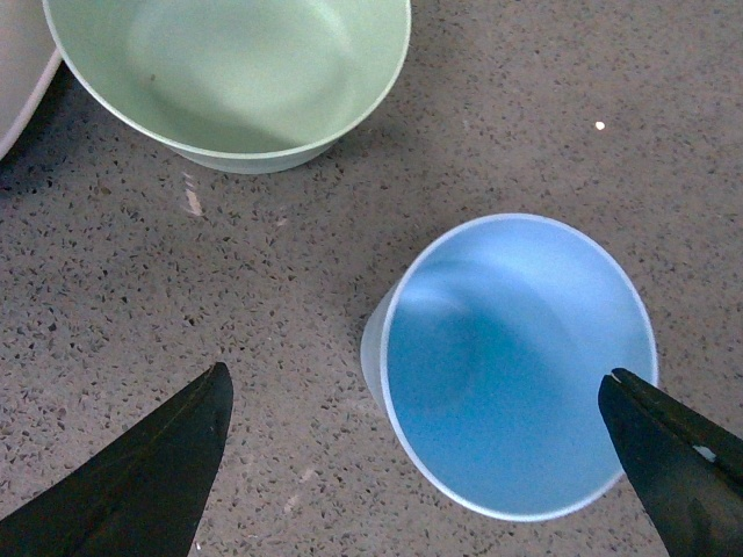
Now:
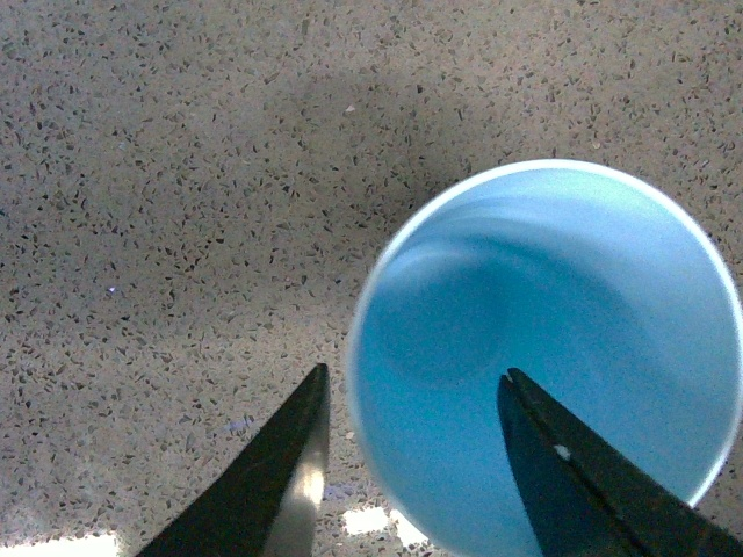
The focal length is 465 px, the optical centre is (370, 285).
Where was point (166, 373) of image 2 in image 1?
out of view
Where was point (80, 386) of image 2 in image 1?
out of view
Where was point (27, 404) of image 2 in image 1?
out of view
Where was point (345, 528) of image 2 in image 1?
out of view
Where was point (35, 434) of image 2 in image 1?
out of view
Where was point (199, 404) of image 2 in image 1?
out of view
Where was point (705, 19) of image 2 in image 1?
out of view
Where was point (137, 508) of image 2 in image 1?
out of view
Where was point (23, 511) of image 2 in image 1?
out of view
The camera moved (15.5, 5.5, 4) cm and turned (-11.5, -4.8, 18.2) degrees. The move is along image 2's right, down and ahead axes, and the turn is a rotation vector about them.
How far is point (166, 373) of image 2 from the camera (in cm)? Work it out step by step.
Same point in image 1: out of view, so can't triangulate
Estimated depth ≈ 16.1 cm
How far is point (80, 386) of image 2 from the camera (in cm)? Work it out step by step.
Same point in image 1: out of view, so can't triangulate
Estimated depth ≈ 15.8 cm
